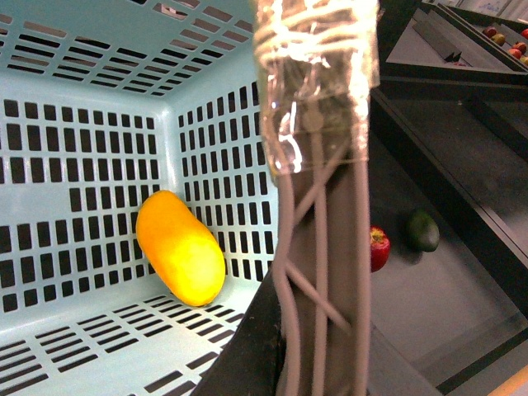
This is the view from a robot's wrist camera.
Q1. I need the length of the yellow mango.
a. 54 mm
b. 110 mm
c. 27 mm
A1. b

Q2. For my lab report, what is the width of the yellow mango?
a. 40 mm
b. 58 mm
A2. b

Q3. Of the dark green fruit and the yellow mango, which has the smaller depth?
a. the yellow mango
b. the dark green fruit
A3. a

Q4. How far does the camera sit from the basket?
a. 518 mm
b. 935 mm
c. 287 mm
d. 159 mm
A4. c

